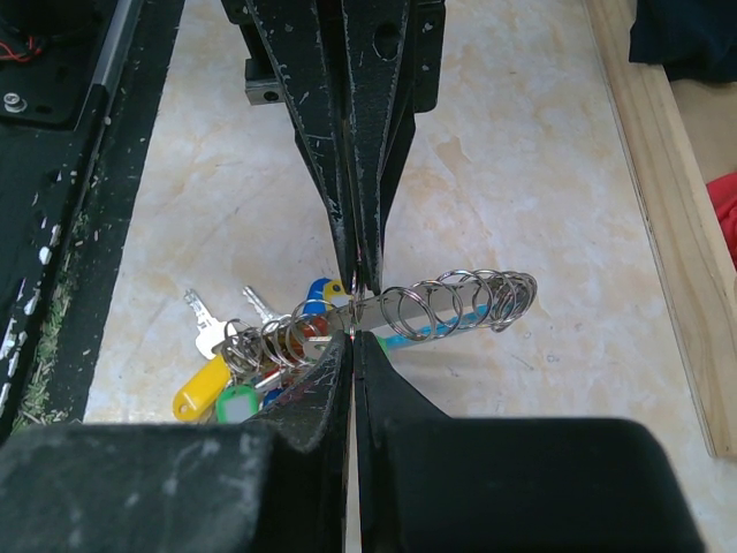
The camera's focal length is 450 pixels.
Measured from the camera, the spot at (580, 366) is 340 millimeters away.
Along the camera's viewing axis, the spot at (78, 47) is 342 millimeters out.
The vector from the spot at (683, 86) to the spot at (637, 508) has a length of 611 millimeters.
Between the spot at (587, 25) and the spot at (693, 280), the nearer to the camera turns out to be the spot at (693, 280).
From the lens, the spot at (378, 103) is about 132 millimeters away.
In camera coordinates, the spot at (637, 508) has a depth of 30 millimeters.
